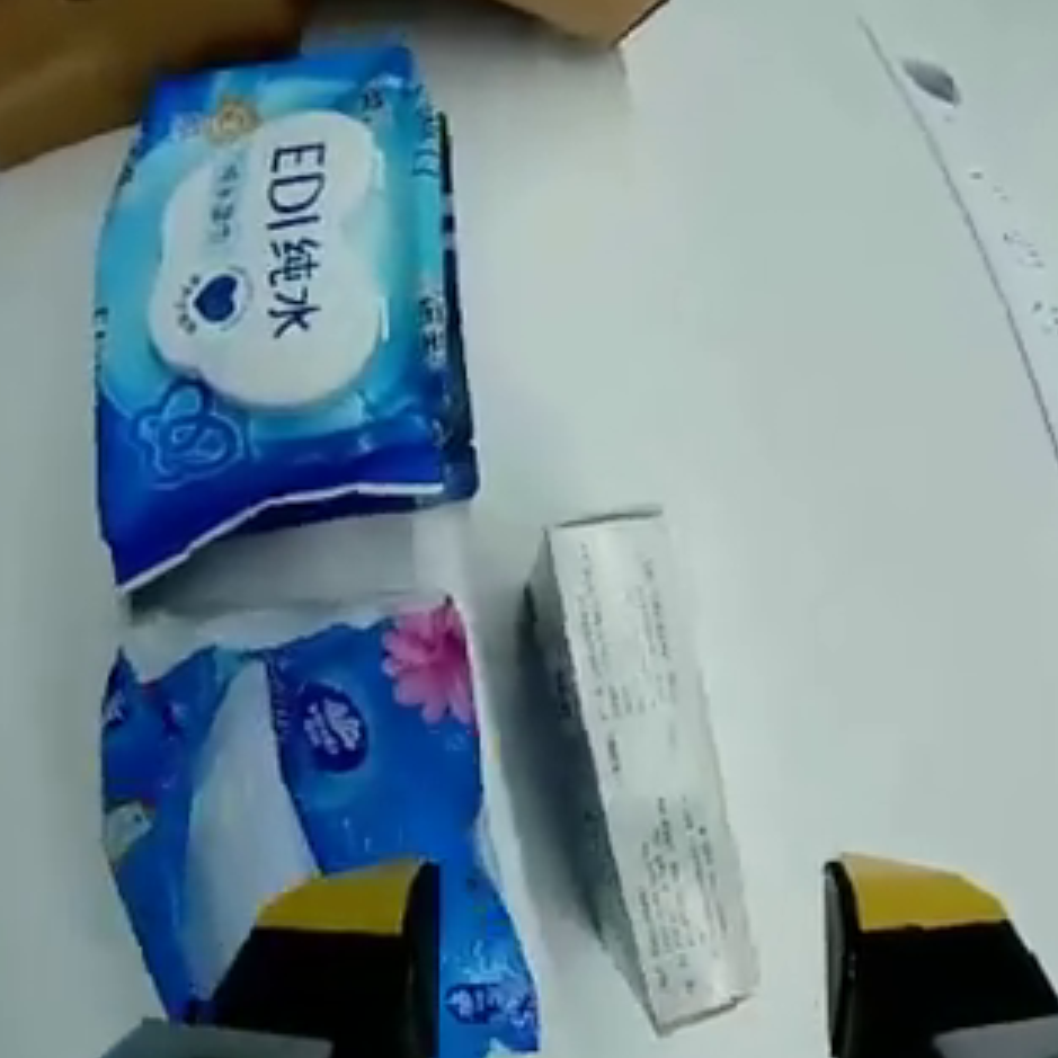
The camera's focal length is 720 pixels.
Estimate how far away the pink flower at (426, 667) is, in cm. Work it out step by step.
True span ~ 2.7 cm
Endpoints: (419, 613), (434, 720)
Span in the image = sqrt((434 - 419)**2 + (720 - 613)**2) = 108 px
Distance from the camera = focal length * true span / span in the image = 720 * 2.7 / 108 = 18.0 cm
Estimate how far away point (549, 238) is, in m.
0.24
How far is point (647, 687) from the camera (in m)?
0.15
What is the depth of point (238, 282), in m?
0.17
